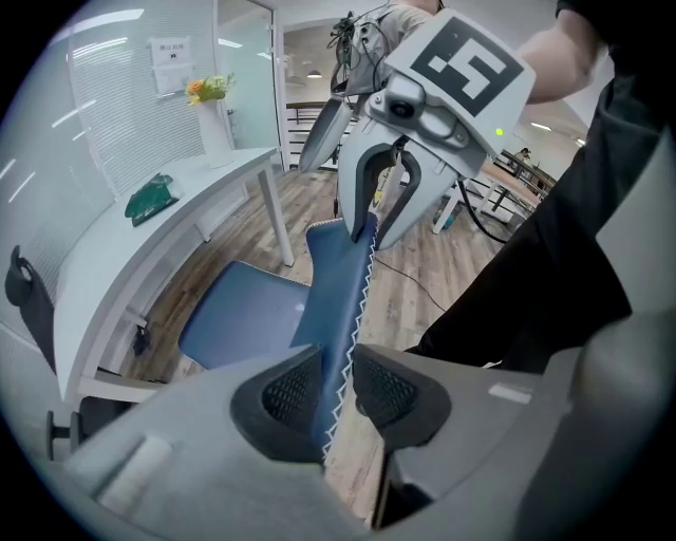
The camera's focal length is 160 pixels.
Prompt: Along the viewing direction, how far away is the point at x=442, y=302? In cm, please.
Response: ~98.7 centimetres

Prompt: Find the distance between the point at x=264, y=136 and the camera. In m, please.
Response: ~1.711 metres

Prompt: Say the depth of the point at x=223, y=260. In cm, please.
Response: ~114.3 centimetres

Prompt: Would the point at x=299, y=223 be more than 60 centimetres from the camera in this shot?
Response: Yep

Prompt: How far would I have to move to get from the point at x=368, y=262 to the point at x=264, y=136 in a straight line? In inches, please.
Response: ~102.2 inches

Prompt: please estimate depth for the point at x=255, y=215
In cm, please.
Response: ~149.7 centimetres

